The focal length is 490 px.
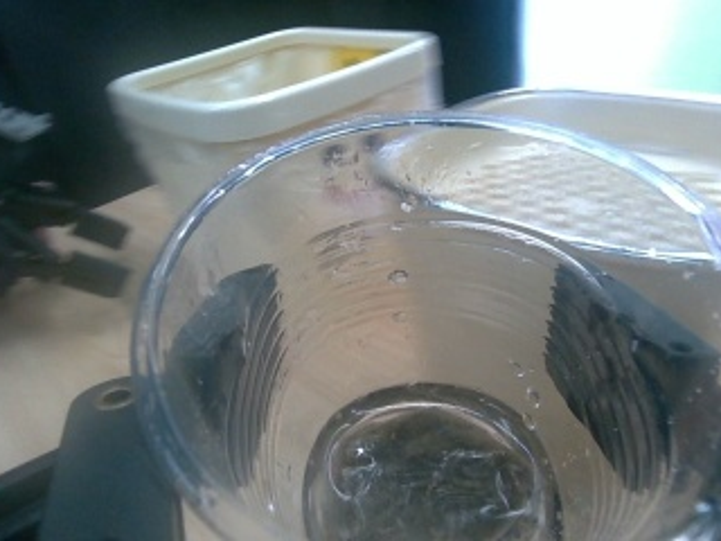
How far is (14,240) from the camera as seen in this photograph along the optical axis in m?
0.301

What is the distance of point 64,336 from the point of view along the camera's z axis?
13.40 inches

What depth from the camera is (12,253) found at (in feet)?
0.976

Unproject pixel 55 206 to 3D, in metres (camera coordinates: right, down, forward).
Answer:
(-0.211, -0.044, 0.342)

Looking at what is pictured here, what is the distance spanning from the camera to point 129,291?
0.375m

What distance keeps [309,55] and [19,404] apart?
307 mm

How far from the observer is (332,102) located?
0.245 m

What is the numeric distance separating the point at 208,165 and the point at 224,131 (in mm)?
29

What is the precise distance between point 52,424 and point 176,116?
18.1 cm

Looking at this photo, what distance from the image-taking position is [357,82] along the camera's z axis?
0.815 feet

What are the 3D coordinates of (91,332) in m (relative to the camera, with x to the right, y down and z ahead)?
(-0.185, 0.043, 0.340)

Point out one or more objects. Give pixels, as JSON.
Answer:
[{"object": "wet cup", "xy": [426, 463]}]

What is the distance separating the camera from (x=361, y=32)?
0.340 meters

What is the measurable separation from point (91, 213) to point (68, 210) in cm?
2.6

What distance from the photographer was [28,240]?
0.999 ft
